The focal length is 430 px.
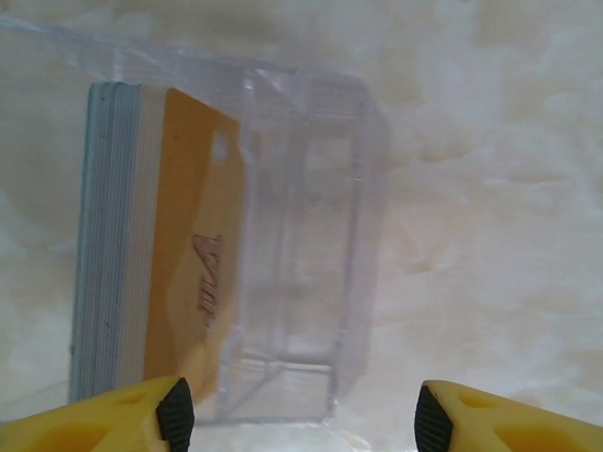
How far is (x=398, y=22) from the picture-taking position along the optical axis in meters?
0.170

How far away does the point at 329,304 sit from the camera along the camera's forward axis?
17.1cm

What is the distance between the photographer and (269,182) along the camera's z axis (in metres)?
0.170

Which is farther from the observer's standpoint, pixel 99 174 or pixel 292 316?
pixel 292 316

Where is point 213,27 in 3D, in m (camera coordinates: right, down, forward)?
(-0.034, -0.076, 0.167)

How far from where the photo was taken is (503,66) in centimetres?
17.2

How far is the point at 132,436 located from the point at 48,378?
13.1cm

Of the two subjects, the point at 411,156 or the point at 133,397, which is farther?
the point at 411,156

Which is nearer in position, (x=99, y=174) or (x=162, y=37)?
(x=99, y=174)

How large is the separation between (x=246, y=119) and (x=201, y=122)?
5.7 centimetres

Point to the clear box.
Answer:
(307, 239)

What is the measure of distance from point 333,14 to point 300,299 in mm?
112

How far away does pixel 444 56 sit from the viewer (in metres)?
0.171

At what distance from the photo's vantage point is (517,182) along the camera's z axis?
17.4 cm

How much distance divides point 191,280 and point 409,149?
10.2cm

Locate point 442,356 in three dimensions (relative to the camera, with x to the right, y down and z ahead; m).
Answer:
(0.058, 0.054, 0.174)

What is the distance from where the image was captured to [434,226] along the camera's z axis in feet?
0.567

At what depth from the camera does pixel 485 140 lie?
173mm
